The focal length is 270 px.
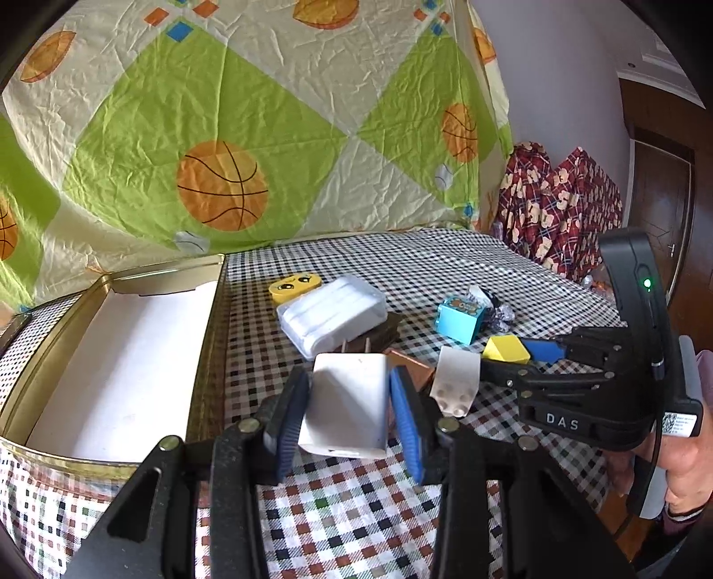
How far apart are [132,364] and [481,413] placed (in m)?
0.301

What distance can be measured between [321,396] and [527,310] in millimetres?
321

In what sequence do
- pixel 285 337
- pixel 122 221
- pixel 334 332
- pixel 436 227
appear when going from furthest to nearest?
pixel 436 227 > pixel 122 221 > pixel 285 337 > pixel 334 332

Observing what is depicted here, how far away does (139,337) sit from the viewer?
0.227 m

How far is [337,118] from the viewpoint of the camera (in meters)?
0.411

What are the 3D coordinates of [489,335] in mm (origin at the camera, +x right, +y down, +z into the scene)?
(150, 33, 263)

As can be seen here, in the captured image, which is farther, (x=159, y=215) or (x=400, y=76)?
(x=400, y=76)

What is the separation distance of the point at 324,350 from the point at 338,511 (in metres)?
0.115

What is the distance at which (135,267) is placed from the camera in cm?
38.4

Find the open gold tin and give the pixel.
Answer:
(112,356)

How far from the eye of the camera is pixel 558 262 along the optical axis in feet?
2.291

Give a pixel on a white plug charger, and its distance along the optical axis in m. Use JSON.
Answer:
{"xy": [346, 403], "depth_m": 0.108}

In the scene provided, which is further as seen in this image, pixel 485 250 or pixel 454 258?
pixel 485 250

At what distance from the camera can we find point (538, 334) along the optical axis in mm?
261

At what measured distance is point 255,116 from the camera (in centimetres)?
34.8

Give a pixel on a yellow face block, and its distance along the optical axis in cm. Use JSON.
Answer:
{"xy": [295, 285], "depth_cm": 28.6}

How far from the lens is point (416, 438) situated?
69 mm

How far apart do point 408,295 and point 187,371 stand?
265mm

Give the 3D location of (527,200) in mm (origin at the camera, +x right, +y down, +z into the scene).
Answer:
(557, -324, 667)

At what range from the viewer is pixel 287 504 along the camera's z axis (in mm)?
117
